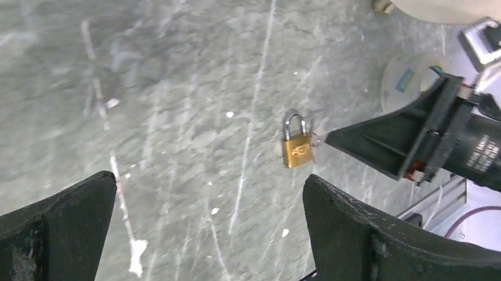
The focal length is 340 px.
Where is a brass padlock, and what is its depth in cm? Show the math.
Location: (296, 144)
Edge pixels: (293, 112), (299, 165)
Span in the image = sqrt((299 - 293)^2 + (165 - 112)^2) = 53 px
Real span ≈ 5.9 cm
Distance from the camera = focal length * real span / span in the image = 340 * 5.9 / 53 = 37.8 cm
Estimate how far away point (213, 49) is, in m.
0.307
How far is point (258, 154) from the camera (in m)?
0.351
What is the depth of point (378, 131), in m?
0.325
